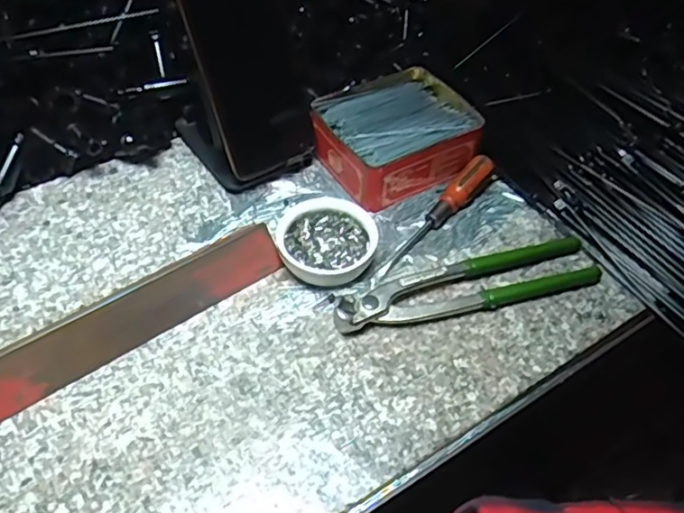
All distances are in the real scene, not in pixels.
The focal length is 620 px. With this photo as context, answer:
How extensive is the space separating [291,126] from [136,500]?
11.89 inches

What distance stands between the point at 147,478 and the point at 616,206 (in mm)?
404

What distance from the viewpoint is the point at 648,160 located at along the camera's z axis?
50.7 cm

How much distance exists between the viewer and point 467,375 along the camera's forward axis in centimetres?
40.6

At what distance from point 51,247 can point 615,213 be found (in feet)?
1.457

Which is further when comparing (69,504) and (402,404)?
(402,404)

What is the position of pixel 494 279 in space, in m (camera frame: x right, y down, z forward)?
(0.115, 0.018, 0.462)

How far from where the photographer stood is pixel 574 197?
1.666ft

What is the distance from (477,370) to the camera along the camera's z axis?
410 mm

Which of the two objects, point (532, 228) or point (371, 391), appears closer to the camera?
point (371, 391)

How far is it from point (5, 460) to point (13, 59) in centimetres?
32.5

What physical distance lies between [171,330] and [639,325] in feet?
1.108

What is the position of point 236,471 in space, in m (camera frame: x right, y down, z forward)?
(-0.061, 0.124, 0.358)

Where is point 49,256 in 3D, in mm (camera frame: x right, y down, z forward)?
(-218, 0, 460)

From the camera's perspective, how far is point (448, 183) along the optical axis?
1.663 ft

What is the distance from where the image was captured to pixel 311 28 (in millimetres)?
583

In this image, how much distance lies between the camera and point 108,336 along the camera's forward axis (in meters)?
0.403

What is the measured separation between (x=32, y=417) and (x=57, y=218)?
0.174m

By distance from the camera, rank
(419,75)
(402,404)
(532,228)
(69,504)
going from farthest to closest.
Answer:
(419,75) → (532,228) → (402,404) → (69,504)

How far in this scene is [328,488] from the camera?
353mm

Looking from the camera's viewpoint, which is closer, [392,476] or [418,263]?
[392,476]

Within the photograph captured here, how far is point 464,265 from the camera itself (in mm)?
448

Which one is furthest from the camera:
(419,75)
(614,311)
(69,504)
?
(419,75)
